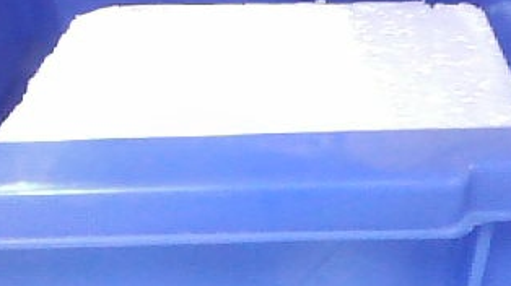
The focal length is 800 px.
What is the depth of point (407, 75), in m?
0.41
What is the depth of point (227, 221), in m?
0.14
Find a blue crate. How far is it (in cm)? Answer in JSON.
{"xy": [191, 202], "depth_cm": 15.2}
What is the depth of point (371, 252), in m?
0.18
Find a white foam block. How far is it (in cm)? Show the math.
Location: (272, 62)
Edge pixels: (33, 75), (506, 60)
Span in the image = sqrt((506 - 33)^2 + (75 - 60)^2) = 473 px
Physical span: about 25.0 cm
Depth = focal length * physical span / span in the image = 800 * 25.0 / 473 = 42.3 cm
